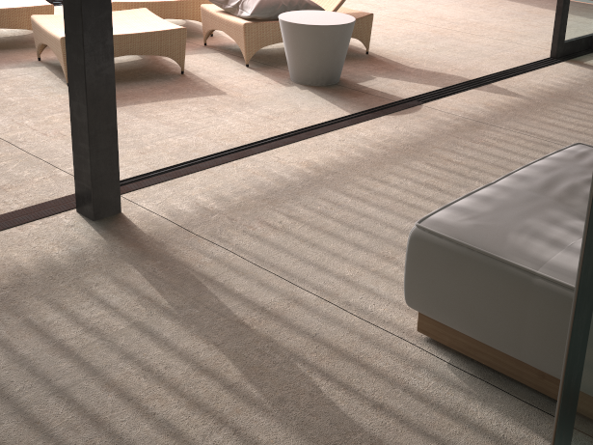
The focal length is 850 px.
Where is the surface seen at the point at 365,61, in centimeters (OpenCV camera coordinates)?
(48, -111, 579)

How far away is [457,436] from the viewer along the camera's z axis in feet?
7.09

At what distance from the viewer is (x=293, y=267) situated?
296cm

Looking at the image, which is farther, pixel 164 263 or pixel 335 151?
pixel 335 151

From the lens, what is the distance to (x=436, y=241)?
7.77 feet

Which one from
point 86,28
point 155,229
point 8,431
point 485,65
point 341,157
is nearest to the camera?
point 8,431

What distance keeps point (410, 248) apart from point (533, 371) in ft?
1.54

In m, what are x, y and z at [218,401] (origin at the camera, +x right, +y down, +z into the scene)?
(-0.20, 0.46, 2.28)

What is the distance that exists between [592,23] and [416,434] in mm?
4919

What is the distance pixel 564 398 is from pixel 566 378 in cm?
4

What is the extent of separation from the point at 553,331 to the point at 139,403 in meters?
1.08

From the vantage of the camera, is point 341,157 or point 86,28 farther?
point 341,157

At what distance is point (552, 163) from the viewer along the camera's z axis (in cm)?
279

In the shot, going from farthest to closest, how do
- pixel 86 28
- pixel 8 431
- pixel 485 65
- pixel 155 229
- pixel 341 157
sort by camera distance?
pixel 485 65, pixel 341 157, pixel 155 229, pixel 86 28, pixel 8 431

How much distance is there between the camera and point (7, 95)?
4809mm

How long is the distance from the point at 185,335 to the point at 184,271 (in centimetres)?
40

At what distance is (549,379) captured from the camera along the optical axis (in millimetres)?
2275

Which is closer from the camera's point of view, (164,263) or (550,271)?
(550,271)

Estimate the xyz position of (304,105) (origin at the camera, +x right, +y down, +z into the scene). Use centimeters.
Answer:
(4, -66, 478)

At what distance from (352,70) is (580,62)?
1.68 m

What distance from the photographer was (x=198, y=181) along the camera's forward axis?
3.65 meters

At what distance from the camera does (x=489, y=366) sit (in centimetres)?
241

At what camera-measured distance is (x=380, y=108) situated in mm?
4697
